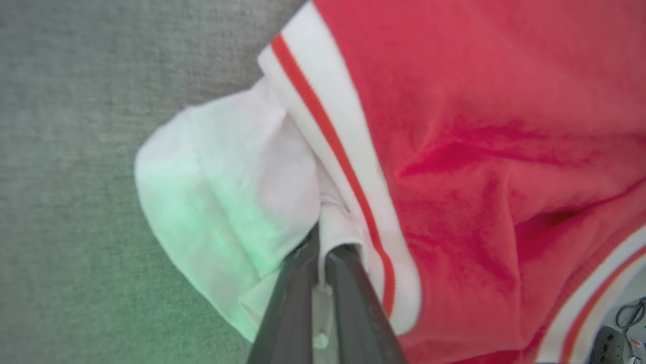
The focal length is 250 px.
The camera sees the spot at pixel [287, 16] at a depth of seven centimetres.
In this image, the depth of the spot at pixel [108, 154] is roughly six centimetres.
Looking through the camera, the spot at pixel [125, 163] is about six centimetres away.
